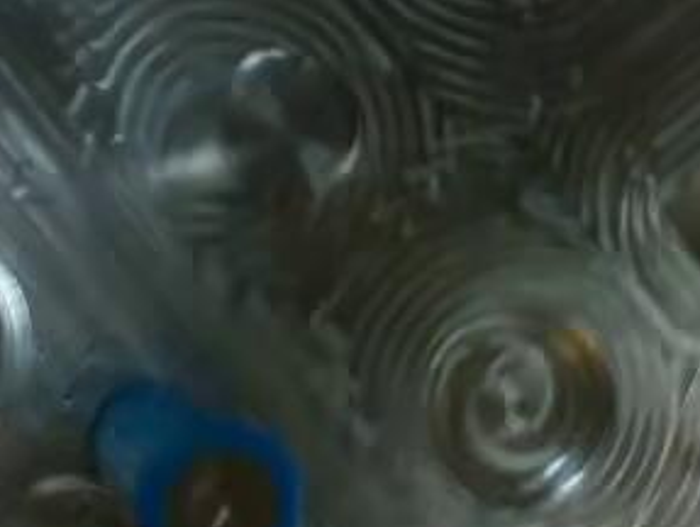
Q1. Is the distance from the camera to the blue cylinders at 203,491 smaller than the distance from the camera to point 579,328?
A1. Yes.

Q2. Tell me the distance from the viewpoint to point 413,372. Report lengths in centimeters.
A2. Approximately 21.8 cm.

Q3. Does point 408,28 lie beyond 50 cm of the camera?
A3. No.

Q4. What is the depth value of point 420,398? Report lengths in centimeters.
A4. Approximately 21.9 cm.

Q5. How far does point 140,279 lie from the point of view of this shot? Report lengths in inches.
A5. Approximately 8.1 in.

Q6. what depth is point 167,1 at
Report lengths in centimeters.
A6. Approximately 20.6 cm.

